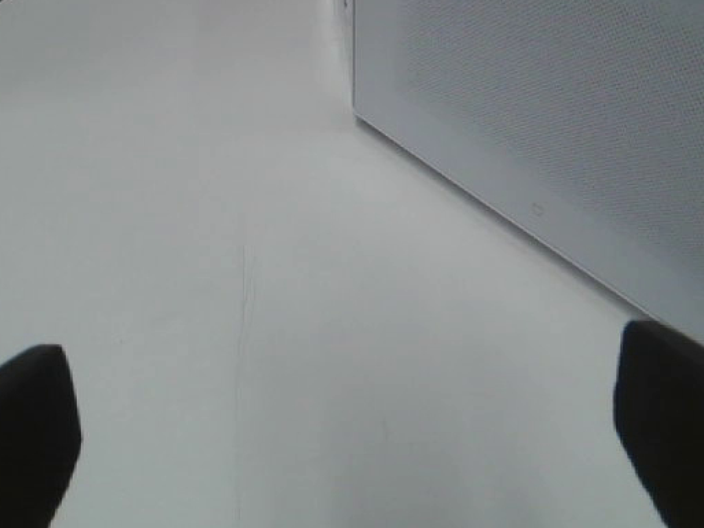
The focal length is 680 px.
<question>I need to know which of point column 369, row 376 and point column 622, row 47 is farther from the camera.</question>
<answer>My answer is point column 369, row 376.</answer>
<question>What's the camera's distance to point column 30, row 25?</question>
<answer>About 64cm.</answer>
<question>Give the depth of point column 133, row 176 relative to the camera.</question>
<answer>Approximately 51cm.</answer>
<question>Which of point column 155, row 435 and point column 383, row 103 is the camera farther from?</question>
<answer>Point column 383, row 103 is the farther one.</answer>
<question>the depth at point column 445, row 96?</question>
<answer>The depth is 44cm.</answer>
